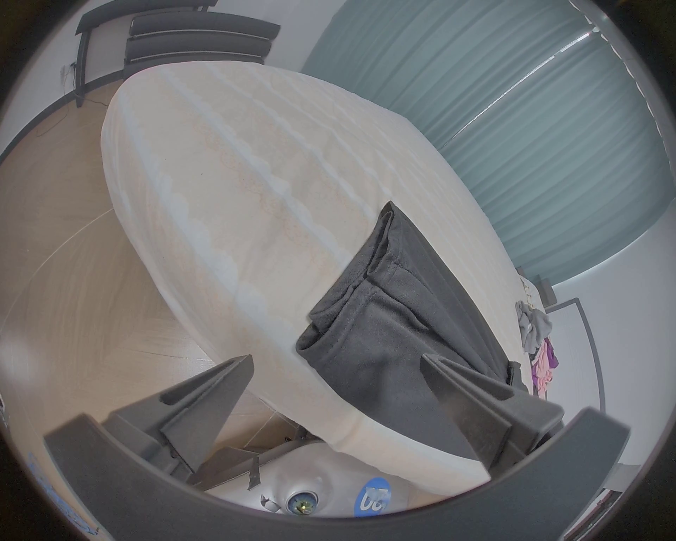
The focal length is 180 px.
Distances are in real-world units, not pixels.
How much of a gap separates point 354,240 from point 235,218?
0.330ft

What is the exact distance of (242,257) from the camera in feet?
0.361

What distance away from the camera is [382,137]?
1.182 feet

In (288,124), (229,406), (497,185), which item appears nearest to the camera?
(229,406)

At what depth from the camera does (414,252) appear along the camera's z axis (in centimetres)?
18.0

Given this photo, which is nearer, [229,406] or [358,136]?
[229,406]

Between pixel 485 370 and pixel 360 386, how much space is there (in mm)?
209

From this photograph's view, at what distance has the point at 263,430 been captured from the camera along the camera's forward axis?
1.210 ft

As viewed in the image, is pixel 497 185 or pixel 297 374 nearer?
pixel 297 374

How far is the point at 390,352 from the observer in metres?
0.126

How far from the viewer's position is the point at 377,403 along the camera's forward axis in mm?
113

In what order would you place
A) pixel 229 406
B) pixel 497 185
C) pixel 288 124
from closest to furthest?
pixel 229 406
pixel 288 124
pixel 497 185

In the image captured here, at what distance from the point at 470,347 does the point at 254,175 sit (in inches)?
10.99

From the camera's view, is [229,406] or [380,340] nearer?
[229,406]

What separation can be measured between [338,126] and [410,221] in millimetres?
207

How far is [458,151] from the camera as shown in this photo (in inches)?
44.27

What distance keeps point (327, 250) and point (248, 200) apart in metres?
0.072

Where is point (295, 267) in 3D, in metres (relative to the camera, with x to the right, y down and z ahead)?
(-0.029, -0.002, 0.125)

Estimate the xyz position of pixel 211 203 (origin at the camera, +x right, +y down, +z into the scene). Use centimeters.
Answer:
(-9.0, -4.8, 11.0)

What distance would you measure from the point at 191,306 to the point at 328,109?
0.384m

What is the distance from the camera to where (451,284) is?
0.208 metres

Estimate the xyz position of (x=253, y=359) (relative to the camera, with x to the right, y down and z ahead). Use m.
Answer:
(-0.056, 0.059, 0.109)

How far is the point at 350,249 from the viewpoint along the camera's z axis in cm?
15.8
